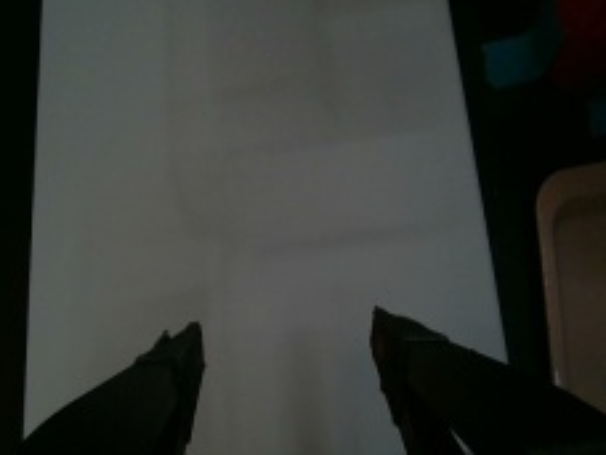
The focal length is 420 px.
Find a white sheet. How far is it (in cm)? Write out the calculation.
Position in the image: (245, 187)
Edges: (33, 212), (482, 212)
Span in the image = 482 − 33 = 449 px
Real span ≈ 26.6 cm
Depth = focal length × real span ÷ span in the image = 420 × 26.6 ÷ 449 = 24.9 cm
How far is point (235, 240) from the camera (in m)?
0.238
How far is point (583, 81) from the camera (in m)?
0.217
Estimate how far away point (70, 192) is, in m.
0.261
